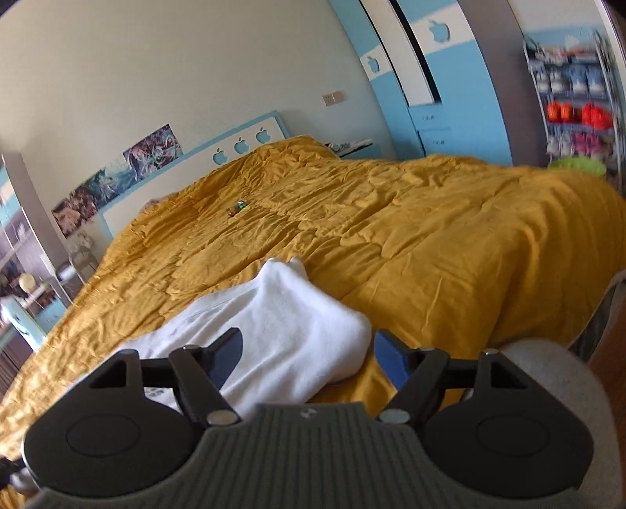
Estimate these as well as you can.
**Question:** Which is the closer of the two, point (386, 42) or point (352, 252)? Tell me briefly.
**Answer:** Going with point (352, 252).

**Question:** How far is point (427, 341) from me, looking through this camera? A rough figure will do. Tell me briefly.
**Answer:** Estimated at 0.2 m.

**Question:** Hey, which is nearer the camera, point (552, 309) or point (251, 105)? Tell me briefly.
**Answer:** Point (552, 309), it seems.

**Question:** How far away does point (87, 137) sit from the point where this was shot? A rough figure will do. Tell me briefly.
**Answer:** 1.6 m or so.

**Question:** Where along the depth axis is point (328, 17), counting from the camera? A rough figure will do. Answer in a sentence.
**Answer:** I'd say 1.8 m.

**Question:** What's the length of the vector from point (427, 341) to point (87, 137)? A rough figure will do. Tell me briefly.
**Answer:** Just about 2.5 m.

